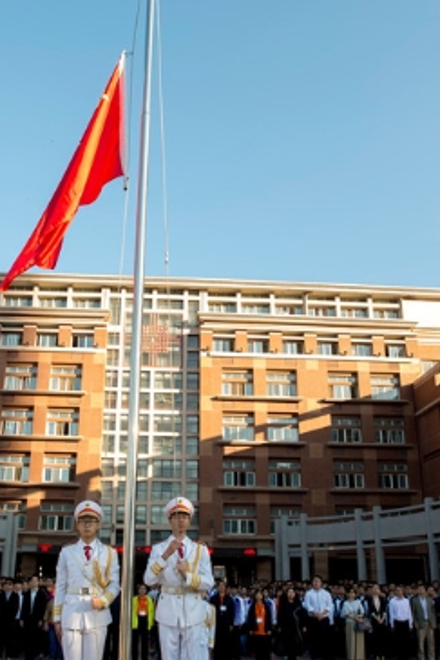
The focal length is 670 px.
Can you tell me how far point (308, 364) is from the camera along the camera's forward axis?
4696 centimetres

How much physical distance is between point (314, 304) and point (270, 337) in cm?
1079

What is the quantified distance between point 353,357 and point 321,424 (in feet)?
18.1

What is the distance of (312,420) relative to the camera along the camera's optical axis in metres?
45.5

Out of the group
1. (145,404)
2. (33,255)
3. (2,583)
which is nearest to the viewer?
(33,255)

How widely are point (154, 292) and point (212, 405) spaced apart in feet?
45.7

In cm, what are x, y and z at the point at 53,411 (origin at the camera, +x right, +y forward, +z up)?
(-1129, 4414, -556)

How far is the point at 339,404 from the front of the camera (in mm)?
45984

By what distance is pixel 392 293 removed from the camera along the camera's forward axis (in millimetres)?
57194

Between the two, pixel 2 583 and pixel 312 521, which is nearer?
pixel 2 583

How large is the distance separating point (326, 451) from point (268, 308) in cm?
1647

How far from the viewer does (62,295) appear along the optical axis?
183 ft

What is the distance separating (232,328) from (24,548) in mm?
21376

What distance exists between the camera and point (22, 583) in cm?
1590

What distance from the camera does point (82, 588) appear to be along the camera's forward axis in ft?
20.8

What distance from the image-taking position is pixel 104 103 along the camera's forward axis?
8.44 meters

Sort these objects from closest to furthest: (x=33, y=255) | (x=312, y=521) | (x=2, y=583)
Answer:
1. (x=33, y=255)
2. (x=2, y=583)
3. (x=312, y=521)

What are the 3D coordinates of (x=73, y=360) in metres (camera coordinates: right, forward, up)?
(-10.17, 45.59, -2.20)

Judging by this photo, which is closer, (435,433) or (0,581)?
(0,581)

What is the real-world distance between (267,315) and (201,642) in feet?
145

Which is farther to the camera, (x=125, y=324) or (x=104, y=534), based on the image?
(x=125, y=324)

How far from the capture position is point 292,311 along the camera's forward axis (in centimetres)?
5744

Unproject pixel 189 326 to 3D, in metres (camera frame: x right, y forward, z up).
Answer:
(-2.51, 53.52, 0.16)
